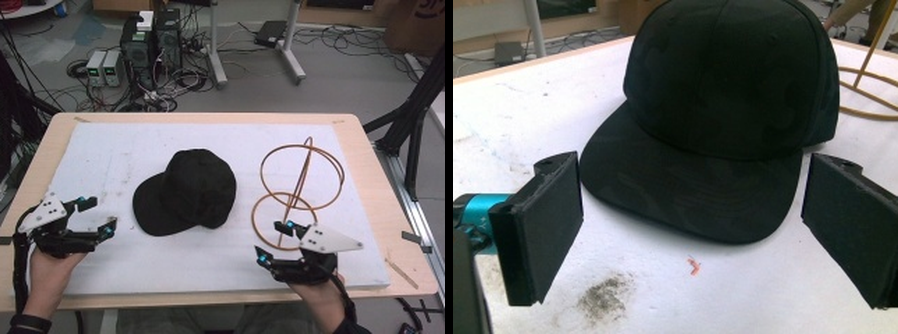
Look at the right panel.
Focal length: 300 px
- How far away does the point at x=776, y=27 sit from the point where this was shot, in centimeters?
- ~22.9 centimeters.
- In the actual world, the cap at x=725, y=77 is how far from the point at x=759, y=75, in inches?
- ~1.0 inches.
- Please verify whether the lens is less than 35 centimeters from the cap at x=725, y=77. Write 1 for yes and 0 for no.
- 1
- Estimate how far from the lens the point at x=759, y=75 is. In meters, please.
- ~0.235 meters.
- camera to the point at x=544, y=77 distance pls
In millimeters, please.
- ~402 millimeters.
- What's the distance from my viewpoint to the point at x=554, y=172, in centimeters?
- ~8.8 centimeters.
